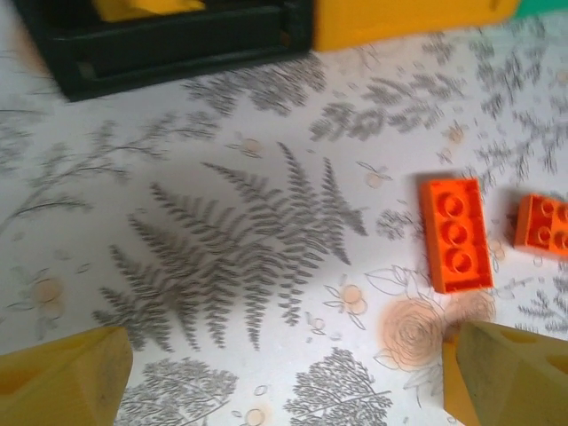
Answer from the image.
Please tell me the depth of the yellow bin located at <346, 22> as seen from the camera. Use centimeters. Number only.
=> 16.7
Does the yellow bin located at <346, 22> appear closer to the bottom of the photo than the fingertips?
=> no
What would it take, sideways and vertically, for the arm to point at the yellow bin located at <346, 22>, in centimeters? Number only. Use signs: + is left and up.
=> -2.7, 8.3
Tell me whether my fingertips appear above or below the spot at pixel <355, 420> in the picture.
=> above
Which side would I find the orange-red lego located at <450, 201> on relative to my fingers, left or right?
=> right
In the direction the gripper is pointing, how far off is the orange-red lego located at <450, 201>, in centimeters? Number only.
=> 11.5
